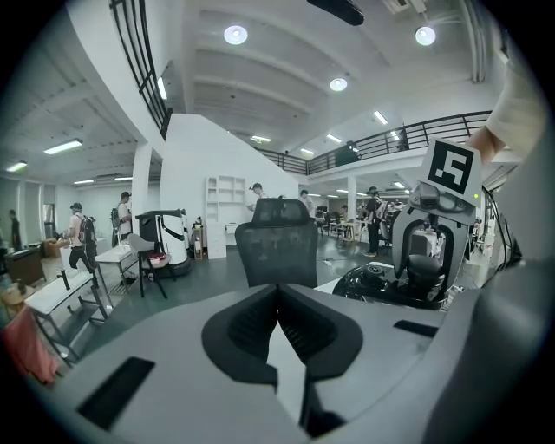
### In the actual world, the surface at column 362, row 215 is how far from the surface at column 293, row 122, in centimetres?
635.3

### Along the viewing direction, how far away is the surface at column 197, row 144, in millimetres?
2998

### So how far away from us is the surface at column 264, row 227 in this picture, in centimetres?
73.6

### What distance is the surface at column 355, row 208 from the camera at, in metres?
4.597

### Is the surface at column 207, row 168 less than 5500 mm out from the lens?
yes

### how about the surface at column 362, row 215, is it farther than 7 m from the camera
no

